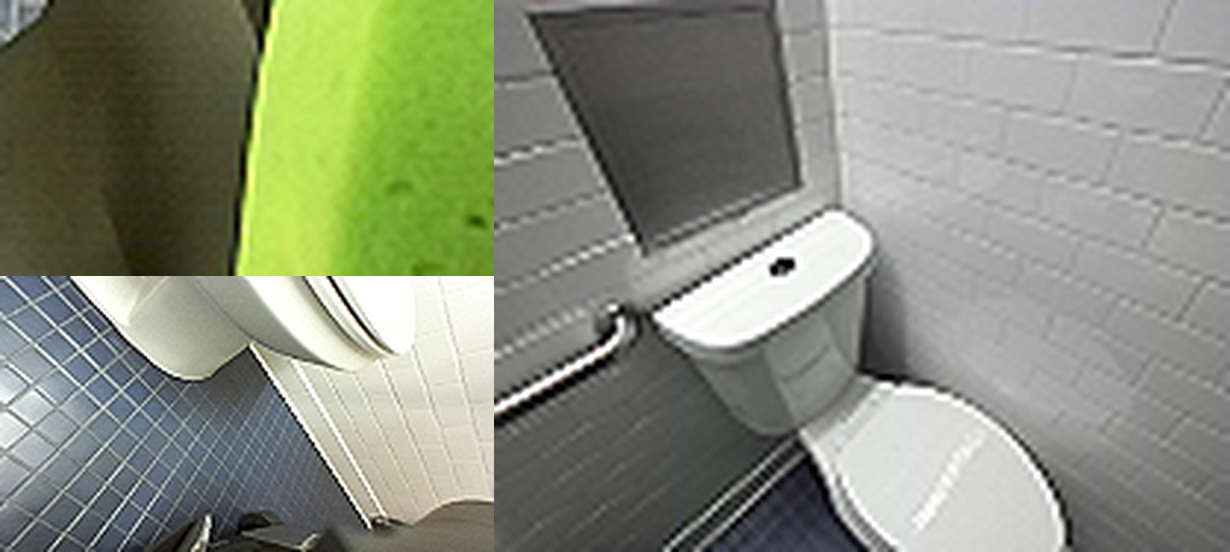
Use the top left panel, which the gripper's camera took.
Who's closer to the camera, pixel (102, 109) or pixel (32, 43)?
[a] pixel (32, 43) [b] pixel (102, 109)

[b]

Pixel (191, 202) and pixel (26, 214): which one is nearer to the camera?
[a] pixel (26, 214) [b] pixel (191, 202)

[b]

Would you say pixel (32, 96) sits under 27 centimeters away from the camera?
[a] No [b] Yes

[a]

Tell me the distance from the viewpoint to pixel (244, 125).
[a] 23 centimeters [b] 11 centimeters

[a]

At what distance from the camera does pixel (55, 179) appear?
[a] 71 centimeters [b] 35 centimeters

[b]

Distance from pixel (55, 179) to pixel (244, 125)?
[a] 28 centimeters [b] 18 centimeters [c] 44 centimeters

[b]

